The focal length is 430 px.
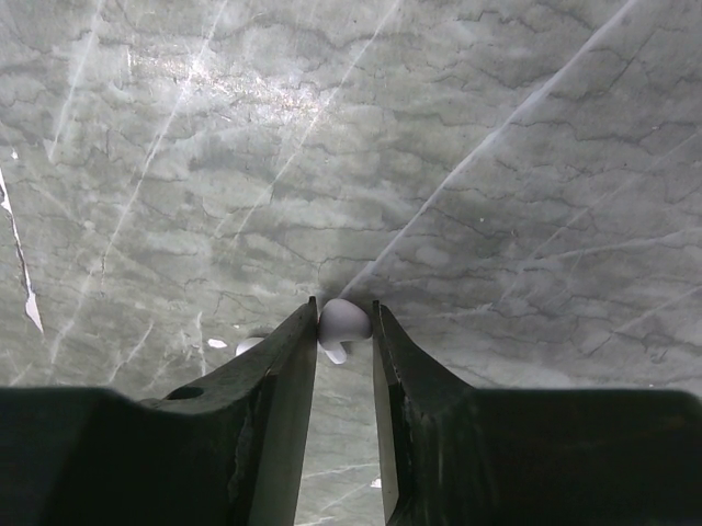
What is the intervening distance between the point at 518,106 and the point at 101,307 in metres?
0.174

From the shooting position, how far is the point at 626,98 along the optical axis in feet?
0.333

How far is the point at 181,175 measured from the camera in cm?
13.7

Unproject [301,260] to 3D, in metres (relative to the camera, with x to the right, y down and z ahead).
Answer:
(-0.020, 0.000, 0.146)

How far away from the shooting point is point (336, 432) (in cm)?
19.3

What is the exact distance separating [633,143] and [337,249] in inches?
3.42

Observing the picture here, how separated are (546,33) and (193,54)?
0.090 metres

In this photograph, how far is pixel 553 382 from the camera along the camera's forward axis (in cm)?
15.4

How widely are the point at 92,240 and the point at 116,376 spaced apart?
0.259 ft

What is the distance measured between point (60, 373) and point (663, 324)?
10.16 inches

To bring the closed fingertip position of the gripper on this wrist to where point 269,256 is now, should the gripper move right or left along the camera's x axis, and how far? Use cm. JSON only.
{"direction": "left", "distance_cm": 2.5}

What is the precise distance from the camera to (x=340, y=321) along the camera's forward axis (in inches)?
5.76

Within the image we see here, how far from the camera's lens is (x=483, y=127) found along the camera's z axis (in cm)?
11.2

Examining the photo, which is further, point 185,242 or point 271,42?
point 185,242

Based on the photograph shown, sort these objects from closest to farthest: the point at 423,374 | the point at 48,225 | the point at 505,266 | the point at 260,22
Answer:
the point at 423,374 → the point at 260,22 → the point at 505,266 → the point at 48,225

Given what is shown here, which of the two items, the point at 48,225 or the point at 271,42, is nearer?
the point at 271,42

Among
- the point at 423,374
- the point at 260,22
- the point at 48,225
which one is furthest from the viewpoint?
the point at 48,225

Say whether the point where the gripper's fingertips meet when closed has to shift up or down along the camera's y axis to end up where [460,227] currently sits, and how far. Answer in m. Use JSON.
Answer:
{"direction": "up", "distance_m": 0.028}

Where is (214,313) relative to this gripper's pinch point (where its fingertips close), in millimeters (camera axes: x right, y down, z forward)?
(-51, 2, 19)

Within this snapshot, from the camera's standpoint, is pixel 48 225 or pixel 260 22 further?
pixel 48 225

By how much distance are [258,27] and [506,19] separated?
6.1 centimetres

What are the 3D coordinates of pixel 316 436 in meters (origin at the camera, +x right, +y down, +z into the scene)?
(-0.020, 0.081, 0.198)

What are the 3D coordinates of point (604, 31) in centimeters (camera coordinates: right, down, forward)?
(5.5, -5.1, 9.5)

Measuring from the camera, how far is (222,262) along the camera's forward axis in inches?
6.02

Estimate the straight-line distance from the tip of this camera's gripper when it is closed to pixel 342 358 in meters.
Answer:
0.022

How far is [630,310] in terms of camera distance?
0.132 metres

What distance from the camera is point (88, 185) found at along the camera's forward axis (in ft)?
0.480
